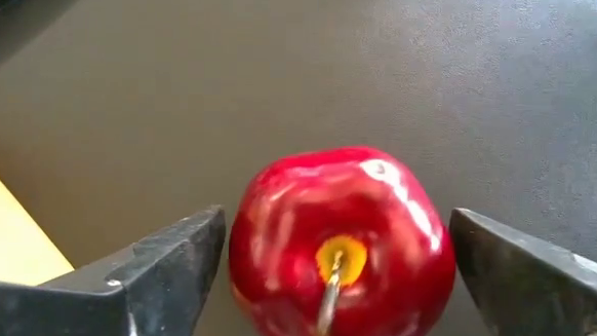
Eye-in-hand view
Operator: Figure out whether the apple located at (341, 249) or the spot at pixel (395, 124) is nearer the camera.
Robot: apple located at (341, 249)
Operator: How far into the scene is the spot at pixel (487, 202), counting from the camera? Measure in millimetres. Just the number.
Robot: 164
Operator: Tell me how far into the scene the spot at pixel (188, 70) sits, measured from the camera. Measure in millimetres. Just the number.
Robot: 178
Operator: Check which of the spot at pixel (247, 219) and the spot at pixel (151, 125) is farther from the camera.
Robot: spot at pixel (151, 125)
Operator: Say the depth of the spot at pixel (148, 84). Measure in millimetres. Just the number.
Robot: 179
